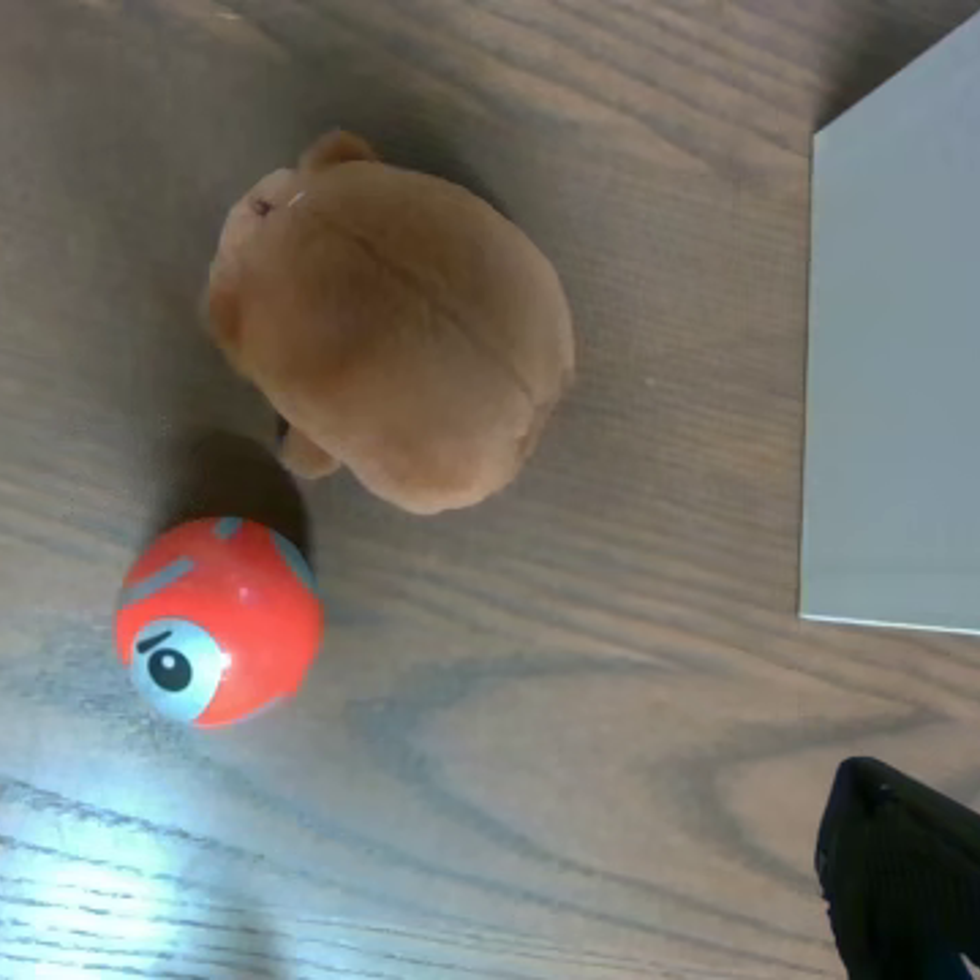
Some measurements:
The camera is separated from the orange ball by 228mm.
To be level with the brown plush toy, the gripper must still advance 151mm.
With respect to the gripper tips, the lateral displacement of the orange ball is 44mm left.
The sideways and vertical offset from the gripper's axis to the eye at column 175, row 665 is 55mm left and 69mm down.
